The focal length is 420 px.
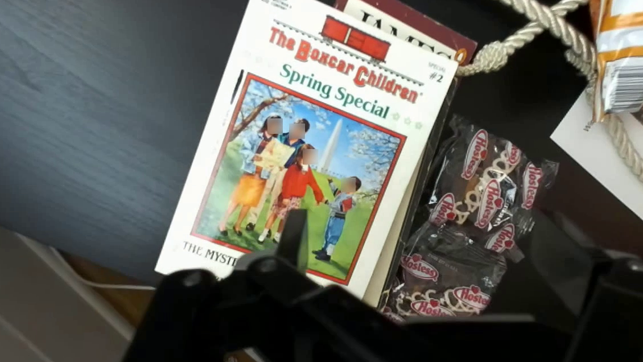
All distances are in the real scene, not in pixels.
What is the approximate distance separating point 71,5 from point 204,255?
17.8 centimetres

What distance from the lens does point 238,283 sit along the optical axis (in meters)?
0.115

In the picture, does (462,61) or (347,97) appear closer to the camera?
(347,97)

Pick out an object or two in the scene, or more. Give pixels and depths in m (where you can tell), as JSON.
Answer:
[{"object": "printed white sheet", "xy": [605, 151], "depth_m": 0.346}, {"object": "cream rope", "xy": [493, 58]}, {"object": "book", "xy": [308, 164], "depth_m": 0.271}, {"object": "stacked books", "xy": [408, 18], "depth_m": 0.292}]

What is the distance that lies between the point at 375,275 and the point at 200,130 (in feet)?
0.532

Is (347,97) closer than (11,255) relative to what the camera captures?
Yes

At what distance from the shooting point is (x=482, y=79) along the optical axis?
0.320 meters

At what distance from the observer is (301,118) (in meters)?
0.266

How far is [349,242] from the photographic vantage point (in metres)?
0.286

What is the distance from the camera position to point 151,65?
28.3 centimetres

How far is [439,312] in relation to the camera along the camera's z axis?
0.316 meters

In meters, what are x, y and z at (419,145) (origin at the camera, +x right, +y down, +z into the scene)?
(0.067, -0.024, 0.284)

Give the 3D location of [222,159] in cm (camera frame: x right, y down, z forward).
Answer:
(-6.1, -1.3, 26.3)

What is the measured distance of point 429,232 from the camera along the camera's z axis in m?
0.321

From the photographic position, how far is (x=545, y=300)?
1.172ft

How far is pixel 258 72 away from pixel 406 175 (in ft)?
0.391

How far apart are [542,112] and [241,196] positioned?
9.76 inches
